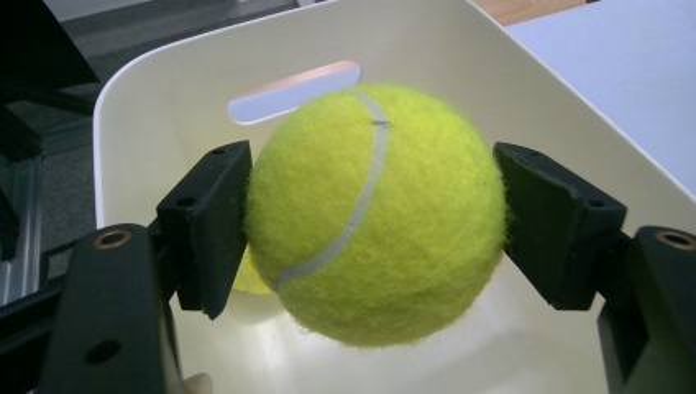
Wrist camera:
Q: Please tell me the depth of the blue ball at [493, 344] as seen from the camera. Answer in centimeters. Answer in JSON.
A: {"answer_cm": null}
Q: I'd like the distance from the camera to the ball at [378, 214]. Answer in centimeters. Answer in JSON.
A: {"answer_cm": 7.7}
